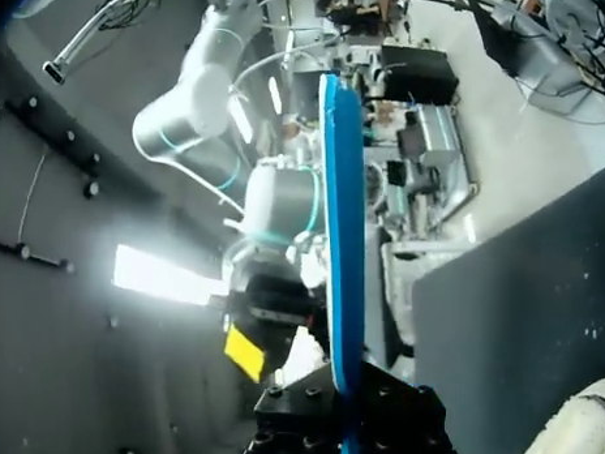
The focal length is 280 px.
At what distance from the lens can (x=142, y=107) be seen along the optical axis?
2799 millimetres

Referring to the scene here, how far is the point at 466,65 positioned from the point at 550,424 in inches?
83.36

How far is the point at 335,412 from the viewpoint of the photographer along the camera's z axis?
74 mm

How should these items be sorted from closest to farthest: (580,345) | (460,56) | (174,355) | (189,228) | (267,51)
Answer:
(580,345)
(460,56)
(174,355)
(189,228)
(267,51)

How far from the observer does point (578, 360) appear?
0.108 meters

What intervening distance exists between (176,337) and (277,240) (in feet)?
11.940

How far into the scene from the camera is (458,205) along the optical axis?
5.657 feet

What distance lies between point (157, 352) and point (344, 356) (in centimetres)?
359.3

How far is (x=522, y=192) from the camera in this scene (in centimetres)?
102.8

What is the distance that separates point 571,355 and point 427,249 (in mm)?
1238

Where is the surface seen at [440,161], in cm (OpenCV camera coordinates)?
(95.2, -50.2, 175.7)

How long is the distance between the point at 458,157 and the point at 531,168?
0.756m

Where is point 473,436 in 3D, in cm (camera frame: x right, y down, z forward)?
(23.1, 29.1, 24.5)

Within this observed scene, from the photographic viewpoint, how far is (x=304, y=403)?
0.248 feet

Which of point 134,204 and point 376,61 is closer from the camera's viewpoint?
point 376,61

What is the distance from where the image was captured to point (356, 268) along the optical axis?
76 mm

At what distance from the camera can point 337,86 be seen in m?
0.074

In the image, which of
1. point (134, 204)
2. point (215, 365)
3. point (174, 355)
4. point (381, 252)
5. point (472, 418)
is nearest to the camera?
point (472, 418)

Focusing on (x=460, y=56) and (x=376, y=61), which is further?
(x=376, y=61)

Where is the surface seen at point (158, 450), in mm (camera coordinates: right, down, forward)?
(-1951, 2525, 2176)

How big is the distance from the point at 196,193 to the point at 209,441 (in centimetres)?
376.4

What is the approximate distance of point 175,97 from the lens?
411mm

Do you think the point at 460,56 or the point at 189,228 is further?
the point at 189,228
